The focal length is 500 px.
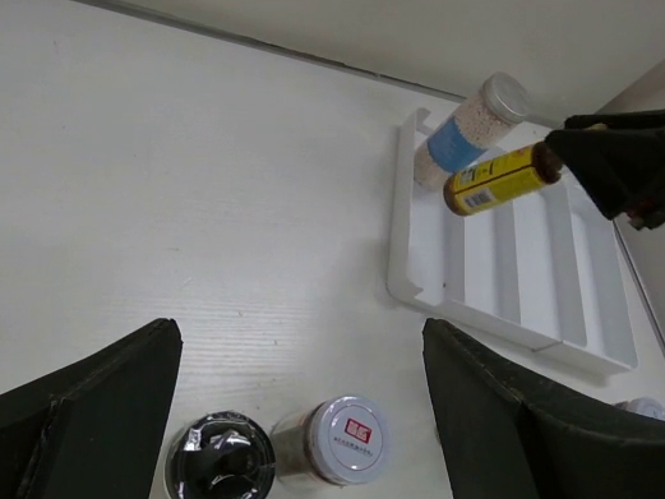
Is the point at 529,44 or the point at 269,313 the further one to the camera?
the point at 529,44

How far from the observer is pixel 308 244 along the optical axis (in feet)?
1.68

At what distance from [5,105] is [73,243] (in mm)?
139

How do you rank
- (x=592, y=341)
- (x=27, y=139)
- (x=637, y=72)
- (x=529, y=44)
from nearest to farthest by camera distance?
(x=27, y=139)
(x=592, y=341)
(x=529, y=44)
(x=637, y=72)

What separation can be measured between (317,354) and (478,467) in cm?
37.0

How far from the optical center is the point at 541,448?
7.1 centimetres

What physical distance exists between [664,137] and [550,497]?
0.33m

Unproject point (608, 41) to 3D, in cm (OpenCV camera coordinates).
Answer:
(40.1, -30.2, 74.5)

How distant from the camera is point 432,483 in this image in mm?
460

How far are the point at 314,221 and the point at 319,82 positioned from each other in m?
0.20

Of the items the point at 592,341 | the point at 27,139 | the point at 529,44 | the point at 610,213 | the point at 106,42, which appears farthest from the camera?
the point at 529,44

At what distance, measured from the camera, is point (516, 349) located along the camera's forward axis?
0.59 m

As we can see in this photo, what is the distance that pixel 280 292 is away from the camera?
47.2 cm

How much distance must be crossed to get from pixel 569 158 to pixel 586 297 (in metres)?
0.38

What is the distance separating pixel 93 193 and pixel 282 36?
1.070 feet

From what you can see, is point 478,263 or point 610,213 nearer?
point 610,213

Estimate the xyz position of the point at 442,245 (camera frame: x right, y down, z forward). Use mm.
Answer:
(131, -4, 604)

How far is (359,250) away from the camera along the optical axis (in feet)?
1.77

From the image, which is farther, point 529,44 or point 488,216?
point 529,44

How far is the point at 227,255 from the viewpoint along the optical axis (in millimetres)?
461

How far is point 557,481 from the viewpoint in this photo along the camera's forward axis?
0.07 meters

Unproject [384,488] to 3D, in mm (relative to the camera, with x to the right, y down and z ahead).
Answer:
(47, 213, 436)

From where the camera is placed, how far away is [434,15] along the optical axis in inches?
25.31
